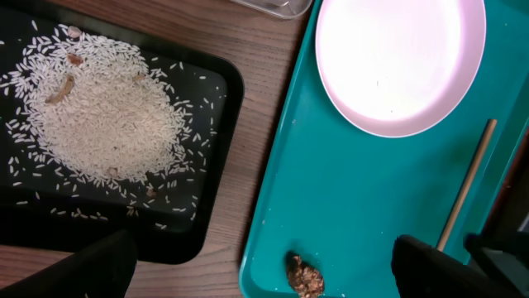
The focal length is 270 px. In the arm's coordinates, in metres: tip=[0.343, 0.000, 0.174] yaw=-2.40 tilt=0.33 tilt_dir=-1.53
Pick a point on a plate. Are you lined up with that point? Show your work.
Plate: at (399, 48)
Going straight down, the gripper lands at: (227, 153)
Gap right in the image ≈ 0.182 m
Gap up in the image ≈ 0.101 m
Image right, in the arm's axes = (cos(yaw), sin(yaw)) = (cos(-2.40), sin(-2.40)) = (-0.737, -0.675)
Image up, in the arm's axes = (-sin(yaw), cos(yaw)) = (0.675, -0.737)
Move = gap right * image right + gap up * image up = 0.182 * (-0.737, -0.675) + 0.101 * (0.675, -0.737) = (-0.066, -0.197) m
New position = tip + move = (0.343, 0.000) + (-0.066, -0.197) = (0.277, -0.197) m
Length of the move = sqrt((-0.066)^2 + (-0.197)^2) = 0.208 m
Lined up (within 0.02 m)? 0.208 >= 0.02, so no
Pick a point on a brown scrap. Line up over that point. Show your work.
Brown scrap: at (58, 98)
Going straight down, the gripper lands at: (227, 153)
Gap right in the image ≈ -0.140 m
Gap up in the image ≈ 0.048 m
Image right, in the arm's axes = (cos(yaw), sin(yaw)) = (cos(-2.40), sin(-2.40)) = (-0.737, -0.675)
Image up, in the arm's axes = (-sin(yaw), cos(yaw)) = (0.675, -0.737)
Move = gap right * image right + gap up * image up = -0.140 * (-0.737, -0.675) + 0.048 * (0.675, -0.737) = (0.136, 0.059) m
New position = tip + move = (0.343, 0.000) + (0.136, 0.059) = (0.479, 0.059) m
Length of the move = sqrt(0.136^2 + 0.059^2) = 0.148 m
Lined up already (within 0.02 m)? 0.148 >= 0.02, so no
